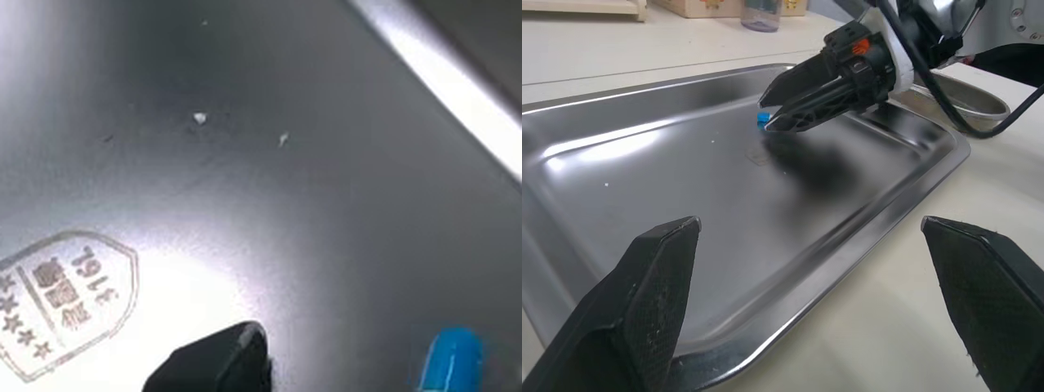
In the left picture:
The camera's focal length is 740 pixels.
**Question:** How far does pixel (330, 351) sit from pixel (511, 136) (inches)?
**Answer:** Around 1.9 inches.

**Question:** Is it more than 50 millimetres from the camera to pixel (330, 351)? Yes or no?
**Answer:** yes

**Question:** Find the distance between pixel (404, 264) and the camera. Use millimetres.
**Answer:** The depth is 112 millimetres.

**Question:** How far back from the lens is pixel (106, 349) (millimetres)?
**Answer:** I'd say 106 millimetres.

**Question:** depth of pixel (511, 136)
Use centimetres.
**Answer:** The camera is 12.2 centimetres from pixel (511, 136).

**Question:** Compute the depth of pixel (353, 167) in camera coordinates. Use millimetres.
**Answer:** The depth is 122 millimetres.

